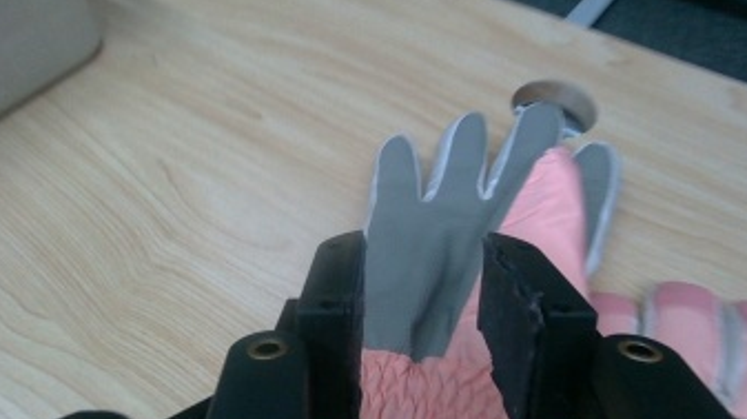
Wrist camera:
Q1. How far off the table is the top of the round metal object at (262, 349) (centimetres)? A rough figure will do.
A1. approx. 12 cm

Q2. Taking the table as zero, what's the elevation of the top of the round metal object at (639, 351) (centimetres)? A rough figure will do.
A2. approx. 12 cm

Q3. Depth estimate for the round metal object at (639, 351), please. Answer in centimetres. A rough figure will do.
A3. approx. 9 cm

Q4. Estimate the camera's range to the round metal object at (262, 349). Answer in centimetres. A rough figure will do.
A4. approx. 9 cm

